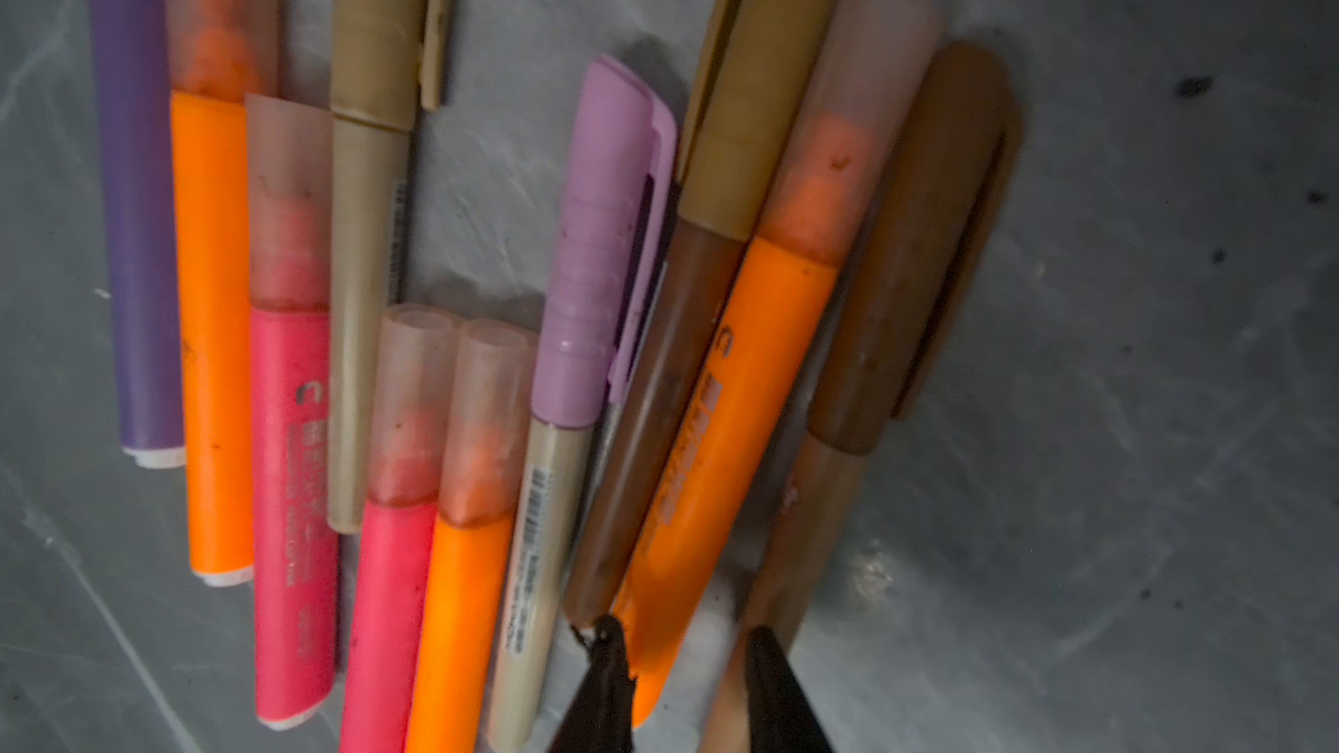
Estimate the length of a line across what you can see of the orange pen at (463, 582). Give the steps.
True size ≈ 1.5 cm
Opposite edges: (428, 578), (501, 588)
Apparent size = sqrt((501 - 428)^2 + (588 - 578)^2) = 74 px
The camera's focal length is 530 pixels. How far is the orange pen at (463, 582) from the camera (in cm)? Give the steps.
Depth = focal length * true size / apparent size = 530 * 1.5 / 74 = 10.7 cm
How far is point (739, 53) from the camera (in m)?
0.08
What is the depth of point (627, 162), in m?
0.09
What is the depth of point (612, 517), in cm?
10.1
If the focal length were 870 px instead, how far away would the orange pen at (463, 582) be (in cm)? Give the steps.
Depth = focal length * true size / apparent size = 870 * 1.5 / 74 = 17.6 cm
